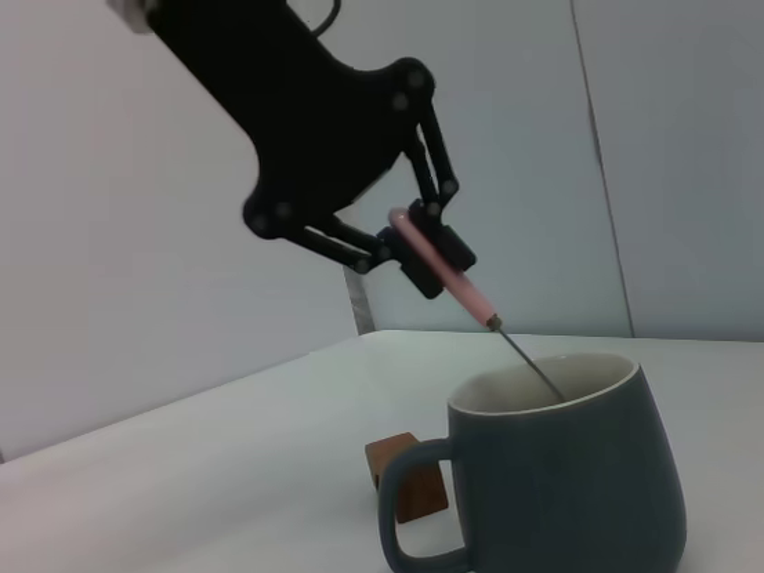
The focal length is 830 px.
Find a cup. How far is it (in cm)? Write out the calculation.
Position in the image: (569, 489)
Opposite edges: (381, 535), (675, 464)
Size in pixels = √((675 − 381)² + (535 − 464)²) = 302 px
Physical size ≈ 12.2 cm
Depth = focal length × physical size / size in pixels = 830 × 12.2 / 302 = 33.5 cm
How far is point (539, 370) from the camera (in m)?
0.371
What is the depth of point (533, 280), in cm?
80.2
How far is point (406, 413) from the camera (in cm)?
66.2
